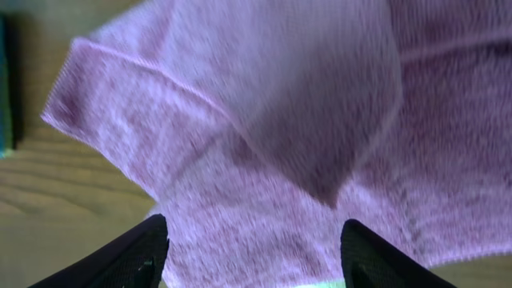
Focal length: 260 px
1. What is the lateral distance, with direction, from the gripper tips to the cloth at column 294, row 116?
Roughly 2.0 cm right for the cloth at column 294, row 116.
2. Along the gripper's forward direction, how far do the fingertips have left to the cloth at column 294, row 116?
5.5 cm along the approach axis.
3. Measure how far the cloth at column 294, row 116 sits above or below the gripper's centerline in the wrist view.
Go 2.8 cm up.
